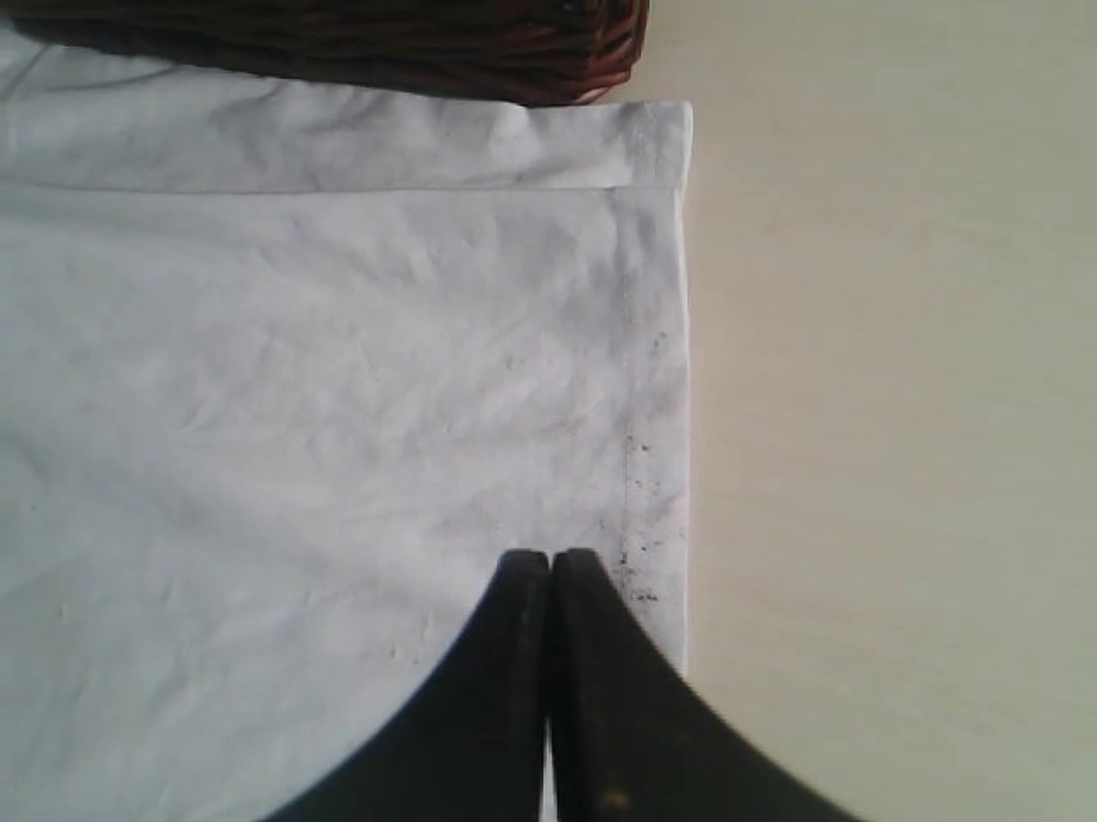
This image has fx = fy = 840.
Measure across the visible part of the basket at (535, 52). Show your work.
Actual span ≈ 22.1 cm
Opposite edges: (108, 53), (640, 53)
Apparent span = 640 − 108 = 532 px
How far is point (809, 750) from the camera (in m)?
0.235
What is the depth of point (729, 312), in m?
0.288
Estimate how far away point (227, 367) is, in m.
0.295
